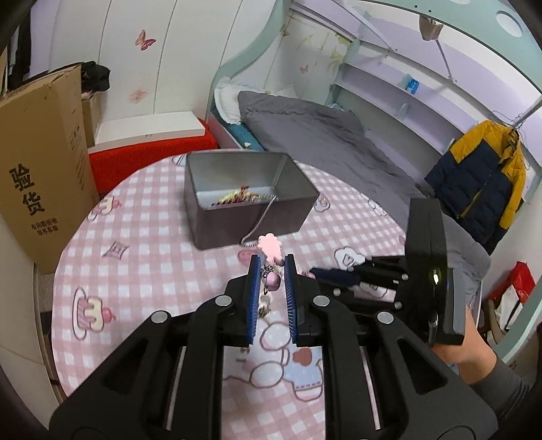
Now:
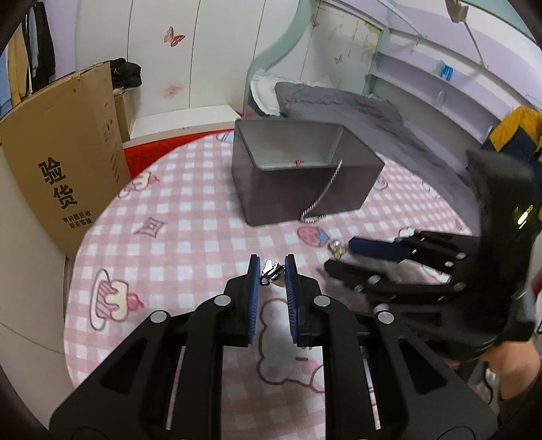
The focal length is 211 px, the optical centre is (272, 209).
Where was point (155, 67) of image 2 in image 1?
[123, 71]
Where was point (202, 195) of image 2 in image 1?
[158, 220]
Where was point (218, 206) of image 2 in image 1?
[172, 231]
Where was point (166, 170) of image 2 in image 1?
[127, 194]
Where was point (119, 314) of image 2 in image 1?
[96, 326]
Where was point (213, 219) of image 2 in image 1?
[167, 244]
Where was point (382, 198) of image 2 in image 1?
[322, 220]
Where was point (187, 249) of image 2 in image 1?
[147, 271]
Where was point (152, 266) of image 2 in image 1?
[120, 285]
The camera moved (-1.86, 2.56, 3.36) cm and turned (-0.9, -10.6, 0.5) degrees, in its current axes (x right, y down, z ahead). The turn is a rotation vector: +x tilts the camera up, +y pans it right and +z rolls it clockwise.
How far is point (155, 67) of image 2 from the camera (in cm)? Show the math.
Match in image 1: (123, 71)
Lens distortion: too large to triangulate
Depth: about 86.0 cm
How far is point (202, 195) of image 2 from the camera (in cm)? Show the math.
Match in image 1: (158, 220)
Lens distortion: too large to triangulate
Depth: about 21.2 cm
